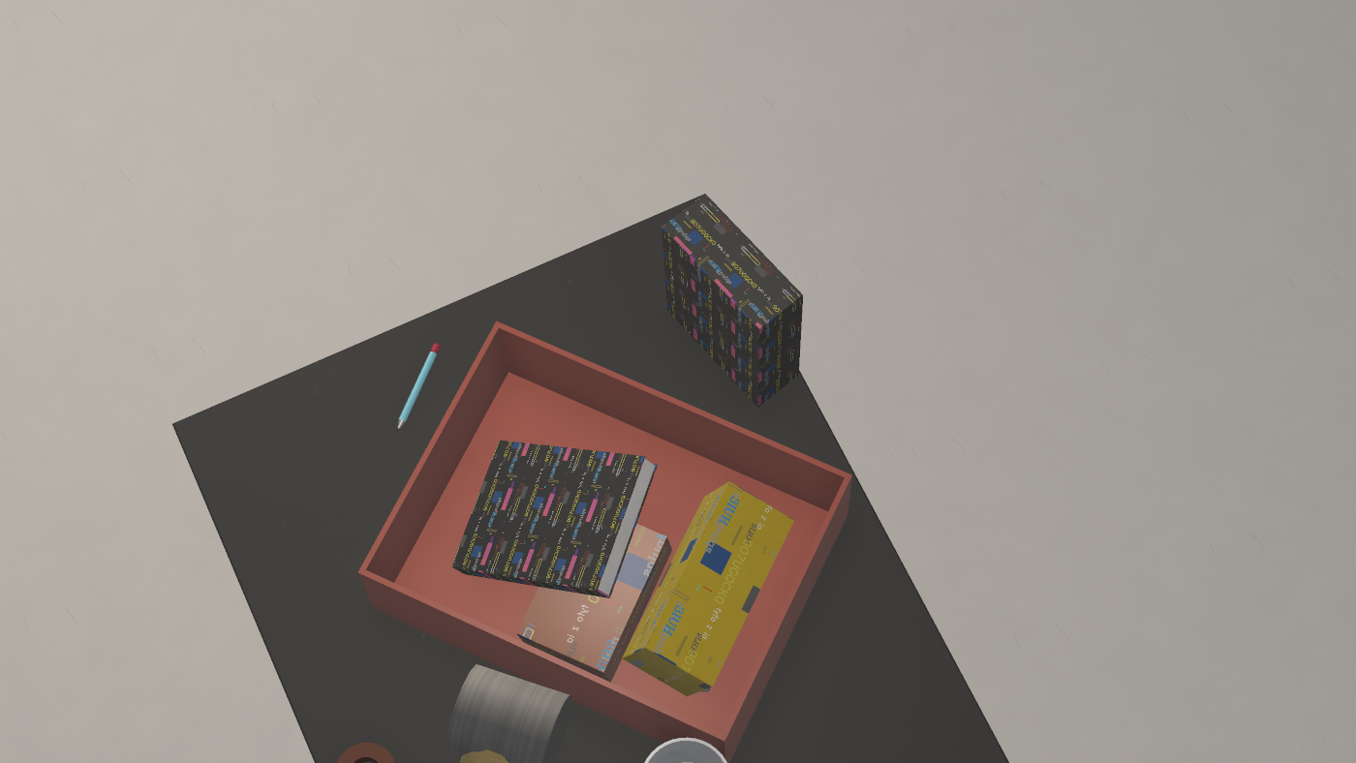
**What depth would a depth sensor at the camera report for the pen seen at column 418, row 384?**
approx. 2.63 m

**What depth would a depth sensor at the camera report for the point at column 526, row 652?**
approx. 2.41 m

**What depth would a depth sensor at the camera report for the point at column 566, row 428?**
approx. 2.61 m

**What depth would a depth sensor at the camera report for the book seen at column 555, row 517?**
approx. 2.45 m

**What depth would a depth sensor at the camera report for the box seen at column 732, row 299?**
approx. 2.45 m

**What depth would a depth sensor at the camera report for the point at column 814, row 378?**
approx. 3.64 m

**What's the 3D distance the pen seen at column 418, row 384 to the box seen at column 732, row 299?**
approx. 0.39 m

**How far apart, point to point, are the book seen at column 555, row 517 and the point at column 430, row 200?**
approx. 1.41 m

